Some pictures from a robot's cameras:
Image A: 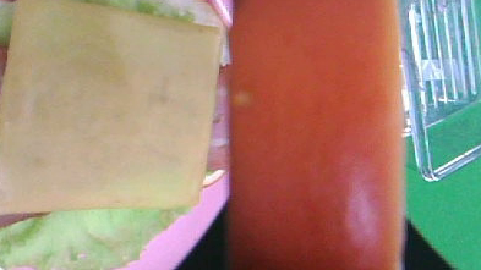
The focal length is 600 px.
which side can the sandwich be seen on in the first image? left
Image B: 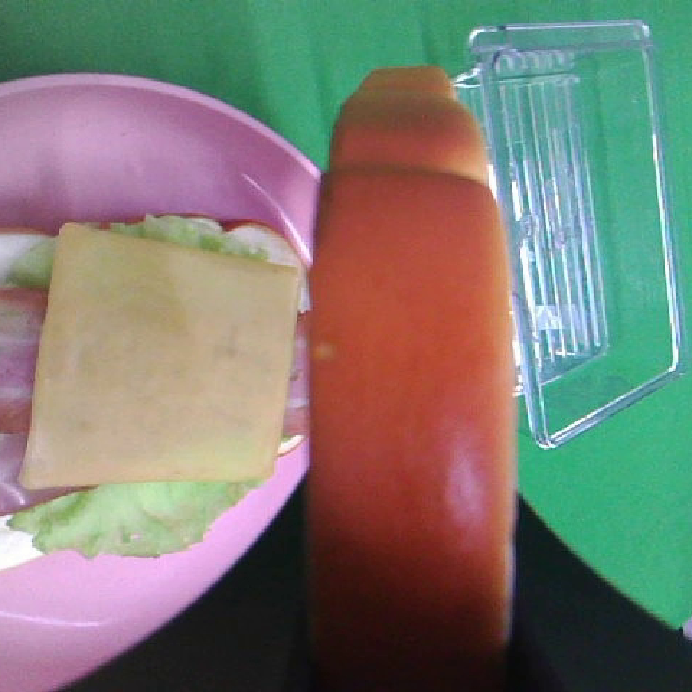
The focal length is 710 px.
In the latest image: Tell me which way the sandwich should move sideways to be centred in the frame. right
